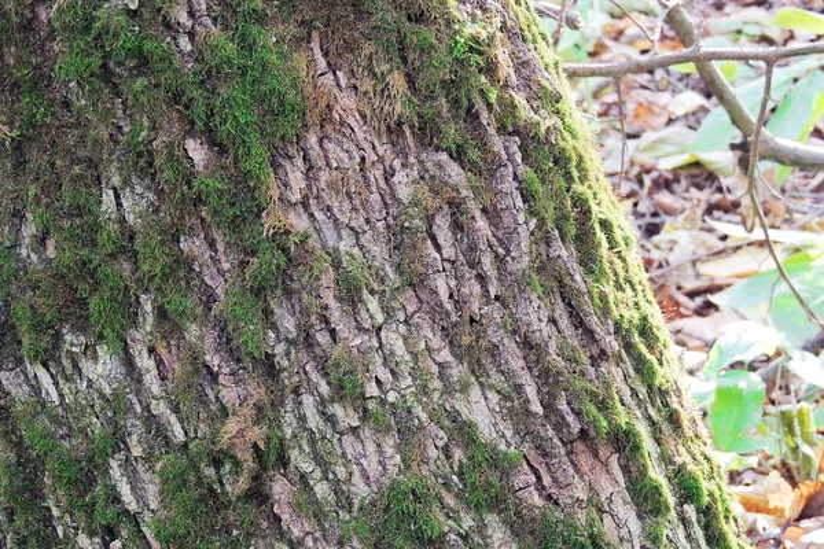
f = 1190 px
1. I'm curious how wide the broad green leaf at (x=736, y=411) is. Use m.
0.05
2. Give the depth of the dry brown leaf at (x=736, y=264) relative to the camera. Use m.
1.55
